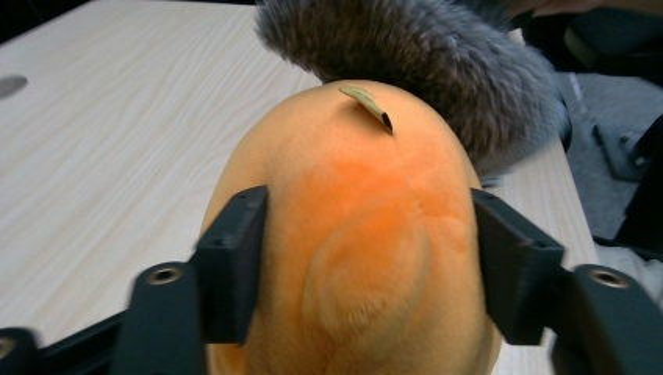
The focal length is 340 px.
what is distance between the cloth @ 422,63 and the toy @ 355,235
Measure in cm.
7.0
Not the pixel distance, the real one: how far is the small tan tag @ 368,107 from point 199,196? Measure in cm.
17.4
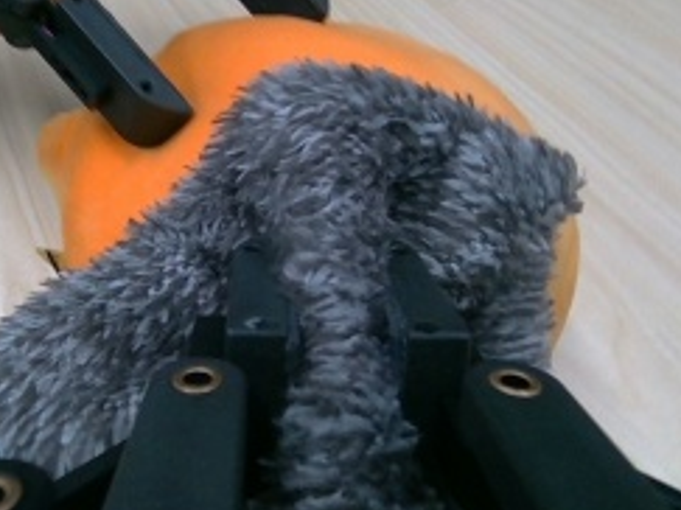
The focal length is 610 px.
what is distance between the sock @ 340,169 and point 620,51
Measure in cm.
29.7
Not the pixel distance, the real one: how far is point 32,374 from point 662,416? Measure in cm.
18.5
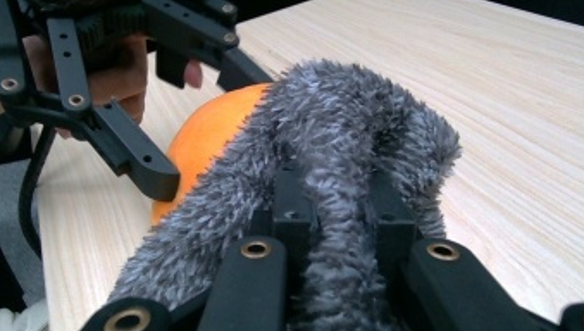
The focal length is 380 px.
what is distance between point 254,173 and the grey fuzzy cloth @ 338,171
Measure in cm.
2.0
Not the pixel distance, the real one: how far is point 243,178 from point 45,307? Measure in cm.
34.0
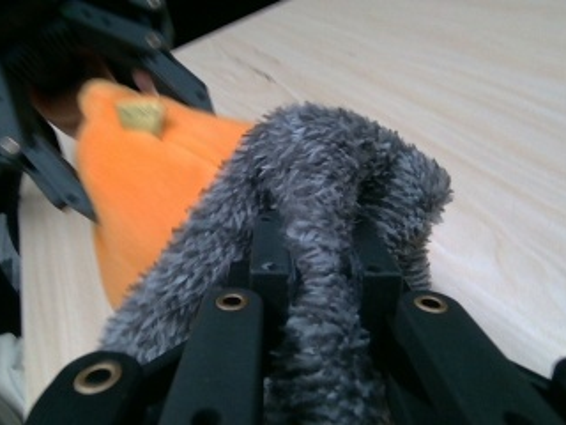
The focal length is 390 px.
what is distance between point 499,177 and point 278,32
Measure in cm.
33.9
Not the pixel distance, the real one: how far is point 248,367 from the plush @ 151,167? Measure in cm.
9.2
